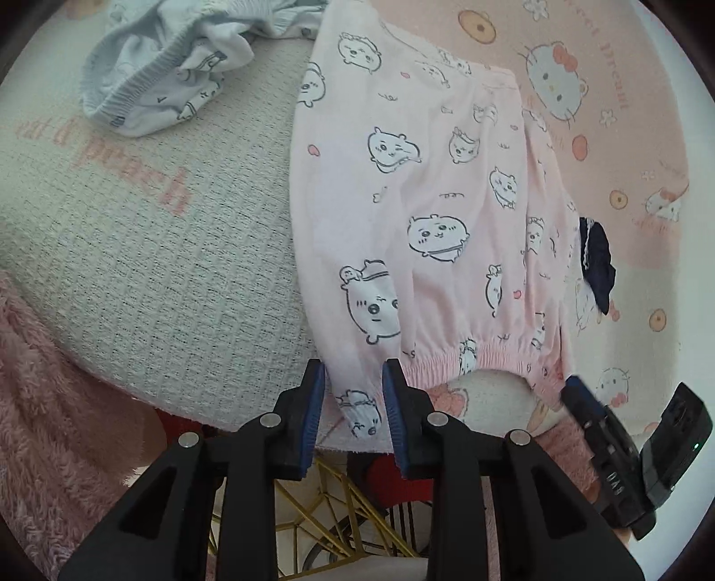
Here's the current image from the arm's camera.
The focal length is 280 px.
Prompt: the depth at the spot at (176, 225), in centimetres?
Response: 9.9 centimetres

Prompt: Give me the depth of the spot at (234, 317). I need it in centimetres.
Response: 11.3 centimetres

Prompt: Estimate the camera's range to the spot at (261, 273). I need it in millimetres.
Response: 119 millimetres

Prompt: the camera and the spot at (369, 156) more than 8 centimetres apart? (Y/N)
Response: Y

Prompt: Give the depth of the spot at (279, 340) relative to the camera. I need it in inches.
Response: 4.8 inches

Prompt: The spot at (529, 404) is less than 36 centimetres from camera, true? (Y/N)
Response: Y

